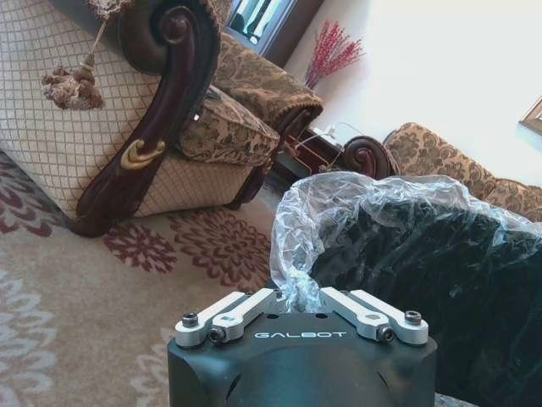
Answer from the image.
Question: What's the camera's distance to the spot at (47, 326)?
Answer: About 0.61 metres.

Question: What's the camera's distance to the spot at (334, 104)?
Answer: About 2.82 metres.

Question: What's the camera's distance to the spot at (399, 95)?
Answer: About 2.65 metres.

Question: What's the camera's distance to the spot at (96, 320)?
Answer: About 0.69 metres.

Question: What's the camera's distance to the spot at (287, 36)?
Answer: About 2.69 metres.

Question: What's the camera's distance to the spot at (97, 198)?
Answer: About 0.80 metres.

